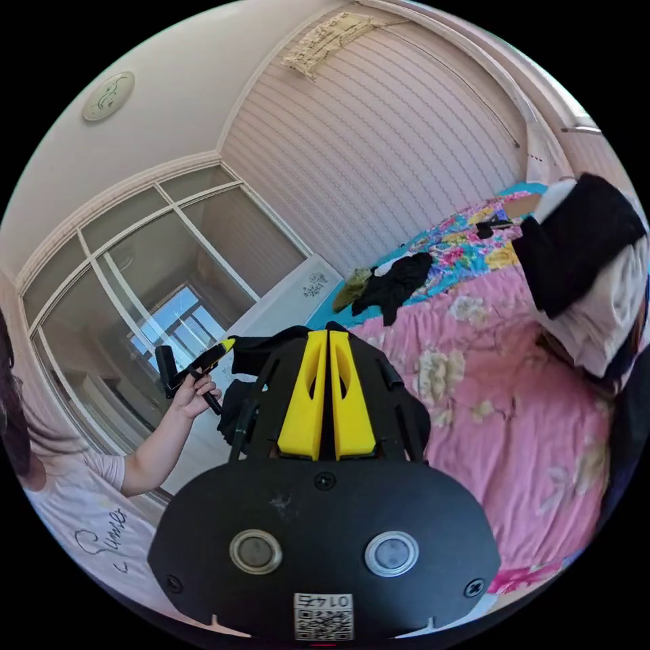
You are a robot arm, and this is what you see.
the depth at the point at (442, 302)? 0.635m
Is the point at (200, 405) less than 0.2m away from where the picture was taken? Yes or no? No
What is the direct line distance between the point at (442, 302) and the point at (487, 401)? 0.441m
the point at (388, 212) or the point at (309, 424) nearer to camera The point at (309, 424)
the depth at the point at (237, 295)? 1.663m
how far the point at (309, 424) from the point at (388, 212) 1.905m
